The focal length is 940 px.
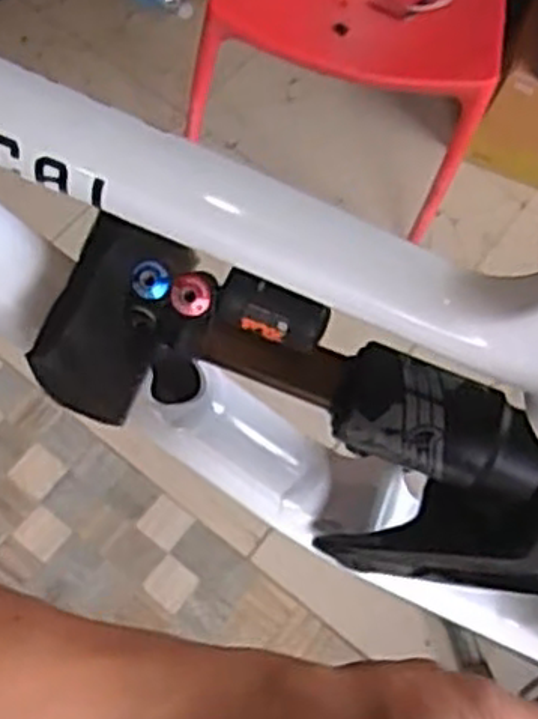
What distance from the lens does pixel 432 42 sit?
132.9 centimetres

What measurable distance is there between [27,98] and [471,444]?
27.4cm

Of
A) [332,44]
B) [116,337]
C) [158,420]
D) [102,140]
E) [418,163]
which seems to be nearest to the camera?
[102,140]

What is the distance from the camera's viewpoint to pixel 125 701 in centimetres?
37.7

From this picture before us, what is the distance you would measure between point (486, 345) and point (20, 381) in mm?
1182

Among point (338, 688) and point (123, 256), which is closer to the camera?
point (338, 688)

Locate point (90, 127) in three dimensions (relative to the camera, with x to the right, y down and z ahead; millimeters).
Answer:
(-80, -104, 415)

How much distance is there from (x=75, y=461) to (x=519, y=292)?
1.12m

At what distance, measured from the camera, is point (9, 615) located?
384 millimetres

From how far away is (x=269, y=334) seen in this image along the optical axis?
0.47m

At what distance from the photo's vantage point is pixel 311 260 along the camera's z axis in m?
0.42

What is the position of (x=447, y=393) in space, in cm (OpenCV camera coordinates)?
(9.0, 1.7, 48.8)

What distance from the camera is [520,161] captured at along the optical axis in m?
1.74

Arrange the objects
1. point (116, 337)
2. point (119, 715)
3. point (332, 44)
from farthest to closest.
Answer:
point (332, 44) → point (116, 337) → point (119, 715)

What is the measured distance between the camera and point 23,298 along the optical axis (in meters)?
0.51

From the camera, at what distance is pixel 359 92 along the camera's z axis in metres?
1.72

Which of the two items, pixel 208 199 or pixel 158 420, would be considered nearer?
pixel 208 199

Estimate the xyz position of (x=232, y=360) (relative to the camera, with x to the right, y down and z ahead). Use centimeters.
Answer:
(-2.0, 0.0, 50.2)

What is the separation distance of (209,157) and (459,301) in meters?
0.13

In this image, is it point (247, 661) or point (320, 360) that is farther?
point (320, 360)

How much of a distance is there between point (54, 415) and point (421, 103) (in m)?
0.82

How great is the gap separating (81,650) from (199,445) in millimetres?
202

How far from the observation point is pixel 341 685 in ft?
1.29
